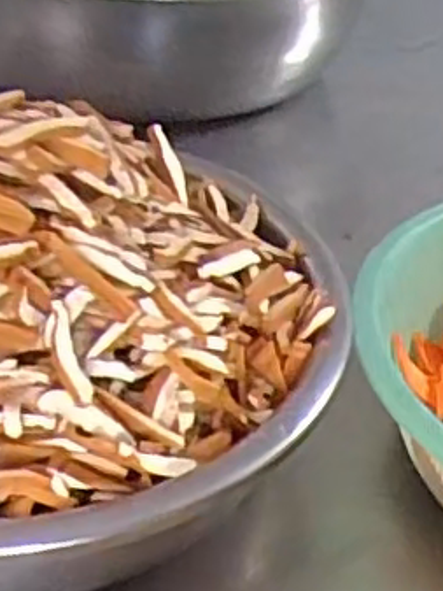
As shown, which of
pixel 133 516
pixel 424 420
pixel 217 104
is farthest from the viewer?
pixel 217 104

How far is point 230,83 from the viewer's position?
3.390 feet

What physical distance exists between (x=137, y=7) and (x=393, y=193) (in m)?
0.372

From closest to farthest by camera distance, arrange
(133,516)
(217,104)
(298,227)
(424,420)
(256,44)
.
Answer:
(133,516) < (424,420) < (298,227) < (256,44) < (217,104)

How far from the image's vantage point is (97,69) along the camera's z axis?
103.5 cm

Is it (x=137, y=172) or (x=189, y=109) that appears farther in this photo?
(x=189, y=109)

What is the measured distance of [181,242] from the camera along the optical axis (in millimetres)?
590

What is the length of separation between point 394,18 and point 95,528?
1.019 m

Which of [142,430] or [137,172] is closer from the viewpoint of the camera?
[142,430]

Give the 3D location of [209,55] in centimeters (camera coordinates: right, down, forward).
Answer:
(-1.1, -23.2, 97.5)

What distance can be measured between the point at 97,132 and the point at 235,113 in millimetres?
553

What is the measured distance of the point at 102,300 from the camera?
50.6cm

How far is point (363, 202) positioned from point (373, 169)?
40 mm

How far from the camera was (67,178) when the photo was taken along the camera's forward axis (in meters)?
0.529

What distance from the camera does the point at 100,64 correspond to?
1024 millimetres

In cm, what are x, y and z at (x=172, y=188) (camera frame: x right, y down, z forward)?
(-2.8, -6.3, 60.2)

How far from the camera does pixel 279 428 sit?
0.522 meters

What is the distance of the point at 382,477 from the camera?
2.109 feet

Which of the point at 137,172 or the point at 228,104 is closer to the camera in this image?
the point at 137,172

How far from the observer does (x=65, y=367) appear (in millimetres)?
491

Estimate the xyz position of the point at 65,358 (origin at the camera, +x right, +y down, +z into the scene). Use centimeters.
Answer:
(-7.3, 3.0, 49.2)

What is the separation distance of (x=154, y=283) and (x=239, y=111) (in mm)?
598

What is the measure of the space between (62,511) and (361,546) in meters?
0.235
